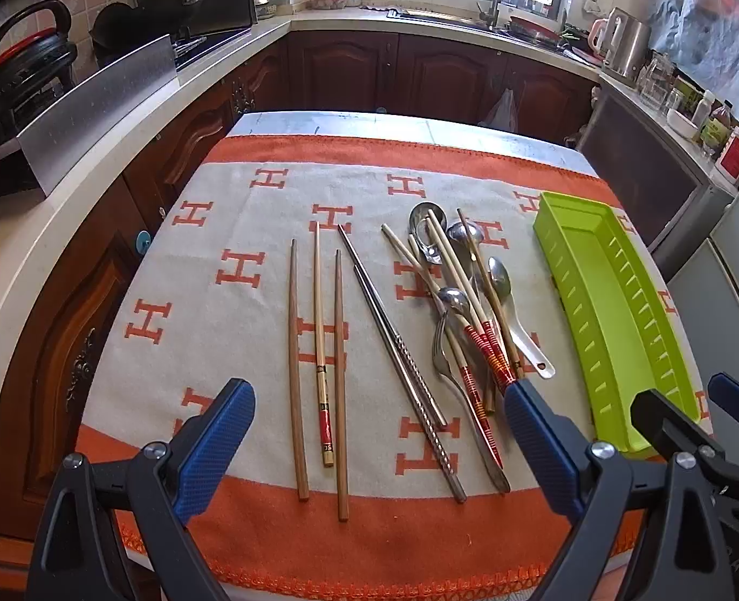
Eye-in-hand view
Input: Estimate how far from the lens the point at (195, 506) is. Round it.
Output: 3 in, roughly.
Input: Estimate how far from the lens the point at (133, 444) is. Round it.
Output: 8 in, roughly.
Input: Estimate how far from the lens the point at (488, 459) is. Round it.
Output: 9 in, roughly.
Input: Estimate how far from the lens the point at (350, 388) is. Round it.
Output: 10 in, roughly.
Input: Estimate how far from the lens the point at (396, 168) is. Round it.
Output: 16 in, roughly.
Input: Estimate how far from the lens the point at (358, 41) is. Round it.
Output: 32 in, roughly.
